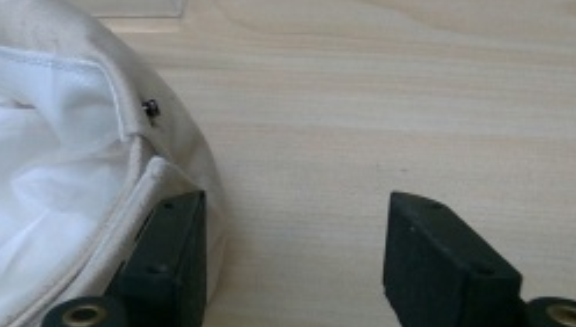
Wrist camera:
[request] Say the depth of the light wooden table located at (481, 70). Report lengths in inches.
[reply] The depth is 8.5 in.
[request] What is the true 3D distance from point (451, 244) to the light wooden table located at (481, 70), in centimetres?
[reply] The distance is about 15.7 cm.
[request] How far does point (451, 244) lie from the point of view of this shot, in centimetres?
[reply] Looks like 7.9 cm.
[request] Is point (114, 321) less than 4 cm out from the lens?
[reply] Nope
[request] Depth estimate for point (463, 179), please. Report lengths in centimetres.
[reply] About 19.6 cm from the camera.
